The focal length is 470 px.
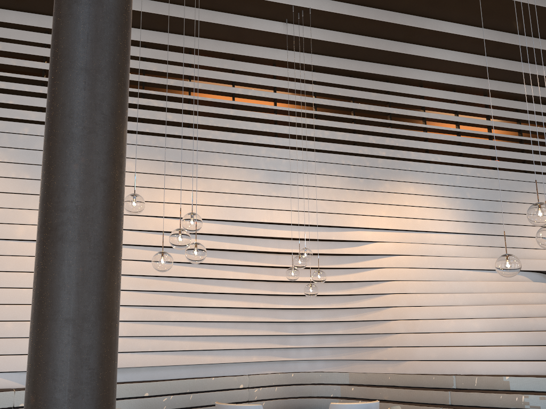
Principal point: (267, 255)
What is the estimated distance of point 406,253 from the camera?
21.6 feet

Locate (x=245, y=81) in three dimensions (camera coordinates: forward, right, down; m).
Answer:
(6.46, -0.31, -2.39)

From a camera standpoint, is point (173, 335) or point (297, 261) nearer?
point (297, 261)

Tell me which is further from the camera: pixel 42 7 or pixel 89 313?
pixel 42 7

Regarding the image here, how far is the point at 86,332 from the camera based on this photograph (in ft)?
6.53

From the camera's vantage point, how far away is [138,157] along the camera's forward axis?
19.0ft

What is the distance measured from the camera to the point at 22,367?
5.05m

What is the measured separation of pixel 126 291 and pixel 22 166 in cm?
186

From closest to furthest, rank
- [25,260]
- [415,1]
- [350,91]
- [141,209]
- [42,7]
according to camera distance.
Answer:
1. [141,209]
2. [25,260]
3. [42,7]
4. [415,1]
5. [350,91]

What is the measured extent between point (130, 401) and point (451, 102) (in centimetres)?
644

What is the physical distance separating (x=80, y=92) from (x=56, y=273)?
0.84 m

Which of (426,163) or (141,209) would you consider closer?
(141,209)

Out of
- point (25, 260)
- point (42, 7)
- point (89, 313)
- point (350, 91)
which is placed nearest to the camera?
point (89, 313)

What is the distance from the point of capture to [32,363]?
6.47ft

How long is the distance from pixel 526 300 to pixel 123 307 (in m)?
5.41

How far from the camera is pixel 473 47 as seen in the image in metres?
6.95

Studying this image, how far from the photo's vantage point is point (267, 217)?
6121 mm

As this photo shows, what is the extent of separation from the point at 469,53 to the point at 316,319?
4.62 meters

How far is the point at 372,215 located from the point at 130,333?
11.8 feet

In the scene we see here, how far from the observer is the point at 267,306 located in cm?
638

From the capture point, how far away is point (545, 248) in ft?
10.3

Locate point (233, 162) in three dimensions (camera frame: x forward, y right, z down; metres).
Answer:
(6.12, -0.45, -1.21)

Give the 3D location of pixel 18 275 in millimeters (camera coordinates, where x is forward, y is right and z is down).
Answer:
(5195, -2753, 219)
